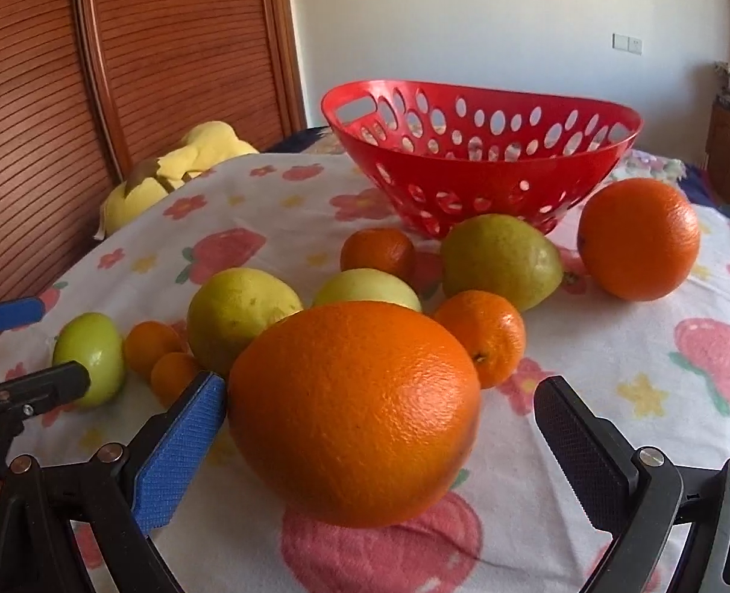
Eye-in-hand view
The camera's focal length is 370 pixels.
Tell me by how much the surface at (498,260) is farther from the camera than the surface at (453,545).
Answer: ~57 millimeters
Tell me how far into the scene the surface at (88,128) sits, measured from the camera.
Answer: ~613 millimeters
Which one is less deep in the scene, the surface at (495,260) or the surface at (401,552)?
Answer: The surface at (401,552)
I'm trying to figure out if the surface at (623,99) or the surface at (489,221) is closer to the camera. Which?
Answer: The surface at (489,221)
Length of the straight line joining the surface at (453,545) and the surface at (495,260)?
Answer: ~133 millimeters
